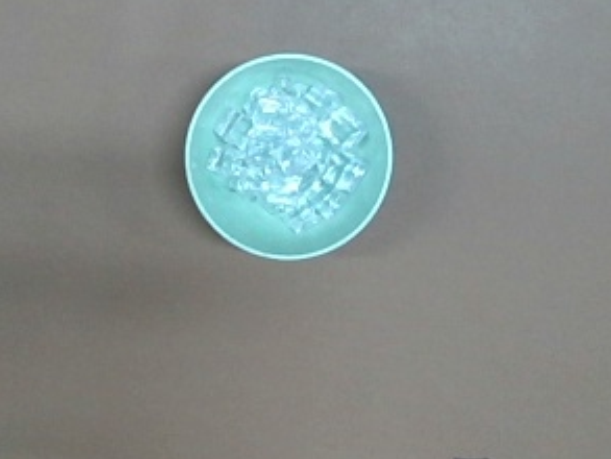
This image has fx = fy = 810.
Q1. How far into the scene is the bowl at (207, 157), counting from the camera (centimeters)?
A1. 55.0 cm

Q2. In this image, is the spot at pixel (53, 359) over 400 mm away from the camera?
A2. yes

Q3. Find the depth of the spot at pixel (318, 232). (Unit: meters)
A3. 0.556 m

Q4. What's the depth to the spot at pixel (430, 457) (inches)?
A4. 24.8 in

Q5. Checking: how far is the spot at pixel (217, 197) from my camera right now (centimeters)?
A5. 55.4 cm

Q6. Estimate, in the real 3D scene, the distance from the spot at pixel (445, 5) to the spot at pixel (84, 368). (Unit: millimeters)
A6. 373 mm

